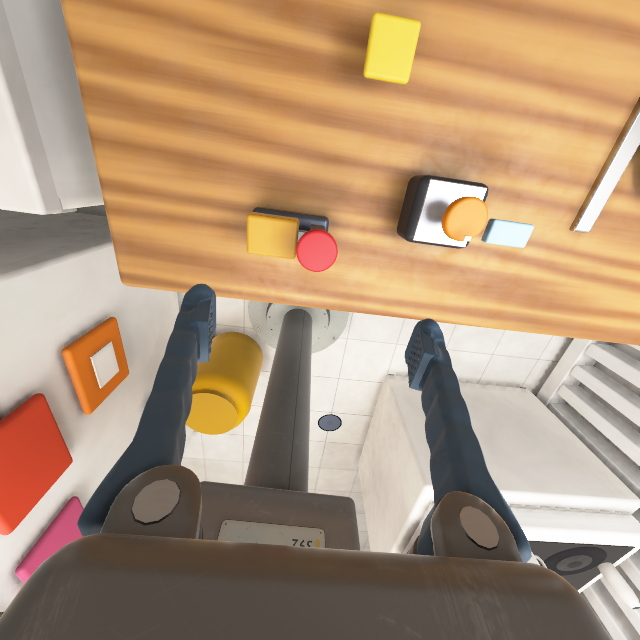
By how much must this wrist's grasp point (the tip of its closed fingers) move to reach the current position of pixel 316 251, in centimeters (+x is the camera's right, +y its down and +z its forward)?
(-0.2, -8.6, 15.6)

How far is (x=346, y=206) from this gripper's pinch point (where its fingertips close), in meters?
0.32

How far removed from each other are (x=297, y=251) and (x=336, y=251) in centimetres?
4.8

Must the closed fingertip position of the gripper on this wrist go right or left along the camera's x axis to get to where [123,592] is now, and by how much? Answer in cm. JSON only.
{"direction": "left", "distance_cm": 2.6}

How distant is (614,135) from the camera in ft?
1.28

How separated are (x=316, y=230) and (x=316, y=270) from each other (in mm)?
49

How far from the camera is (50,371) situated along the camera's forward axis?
2.426 feet

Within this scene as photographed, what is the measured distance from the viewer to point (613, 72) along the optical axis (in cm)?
35.9

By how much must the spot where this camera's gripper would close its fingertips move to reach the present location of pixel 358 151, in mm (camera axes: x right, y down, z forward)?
(59, -249, 220)

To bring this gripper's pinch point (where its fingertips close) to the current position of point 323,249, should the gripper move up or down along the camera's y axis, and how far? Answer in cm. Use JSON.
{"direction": "up", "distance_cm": 8.9}

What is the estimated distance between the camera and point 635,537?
3.534 ft

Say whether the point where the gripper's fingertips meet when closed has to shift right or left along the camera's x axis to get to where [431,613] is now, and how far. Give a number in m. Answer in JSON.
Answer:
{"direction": "right", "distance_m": 0.021}

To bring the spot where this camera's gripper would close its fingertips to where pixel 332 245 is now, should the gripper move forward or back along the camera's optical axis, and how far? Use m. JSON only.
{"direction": "forward", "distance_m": 0.153}

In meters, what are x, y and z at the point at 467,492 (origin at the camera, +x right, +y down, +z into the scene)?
(0.043, 0.050, 0.078)

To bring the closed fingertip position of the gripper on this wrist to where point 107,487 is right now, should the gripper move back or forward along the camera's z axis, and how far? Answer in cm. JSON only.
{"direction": "back", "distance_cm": 11.4}

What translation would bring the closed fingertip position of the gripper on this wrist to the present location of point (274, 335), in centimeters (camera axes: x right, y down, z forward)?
(-23.5, 7.9, 123.2)

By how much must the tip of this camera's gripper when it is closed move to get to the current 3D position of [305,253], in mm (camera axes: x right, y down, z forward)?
(-15, -84, 157)

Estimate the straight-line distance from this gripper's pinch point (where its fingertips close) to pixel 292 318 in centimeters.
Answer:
107.6

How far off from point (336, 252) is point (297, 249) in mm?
48

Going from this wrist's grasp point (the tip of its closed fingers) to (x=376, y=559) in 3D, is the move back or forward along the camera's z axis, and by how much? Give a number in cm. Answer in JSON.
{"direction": "back", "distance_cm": 12.7}
